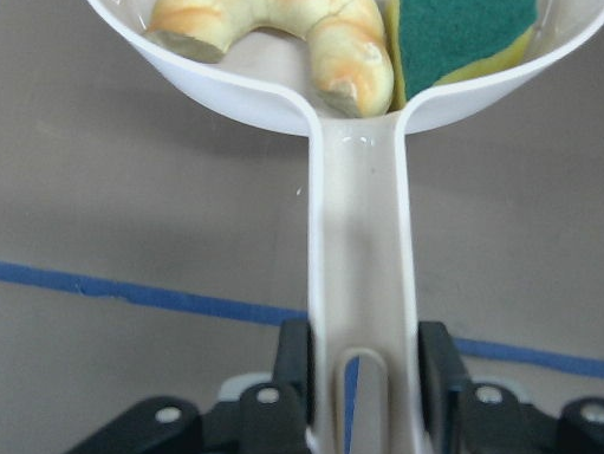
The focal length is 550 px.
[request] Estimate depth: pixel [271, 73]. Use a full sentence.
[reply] From the lens, pixel [271, 73] is about 25.0 cm away.
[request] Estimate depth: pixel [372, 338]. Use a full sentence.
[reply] From the lens, pixel [372, 338] is about 15.4 cm away.
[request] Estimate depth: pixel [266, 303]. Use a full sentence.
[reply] From the lens, pixel [266, 303] is about 29.1 cm away.
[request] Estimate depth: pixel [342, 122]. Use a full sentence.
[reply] From the lens, pixel [342, 122] is about 18.2 cm away.
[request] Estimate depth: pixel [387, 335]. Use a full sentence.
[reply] From the lens, pixel [387, 335] is about 15.2 cm away.
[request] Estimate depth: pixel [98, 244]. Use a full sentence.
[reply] From the lens, pixel [98, 244] is about 29.0 cm away.
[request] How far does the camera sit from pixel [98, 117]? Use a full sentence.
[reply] The camera depth at pixel [98, 117] is 31.6 cm.
